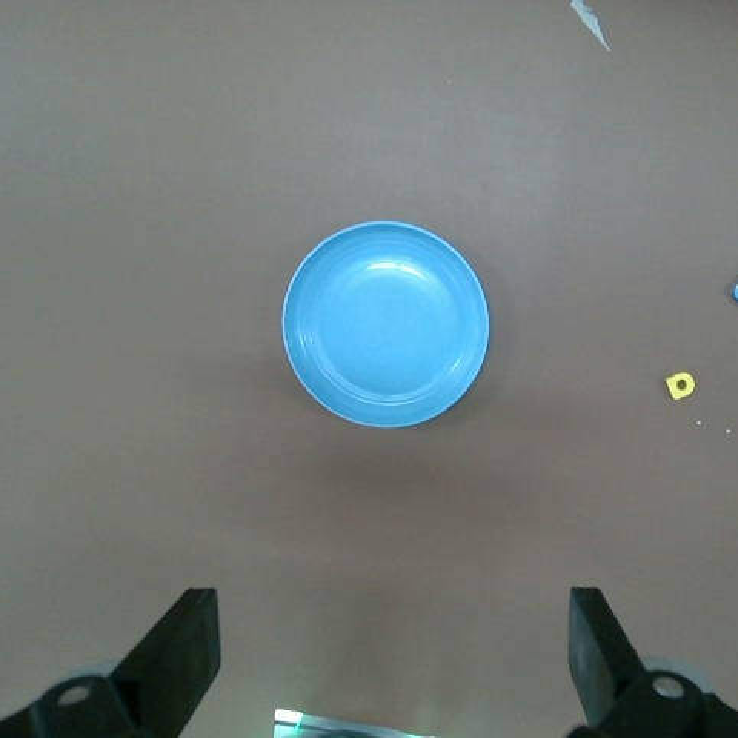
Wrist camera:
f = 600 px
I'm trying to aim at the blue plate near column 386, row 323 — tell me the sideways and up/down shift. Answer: Left 3.6 centimetres, up 7.6 centimetres.
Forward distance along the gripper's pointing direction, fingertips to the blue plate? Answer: 42.8 centimetres.
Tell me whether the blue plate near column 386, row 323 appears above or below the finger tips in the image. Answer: Above.
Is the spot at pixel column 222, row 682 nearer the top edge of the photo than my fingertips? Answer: No.
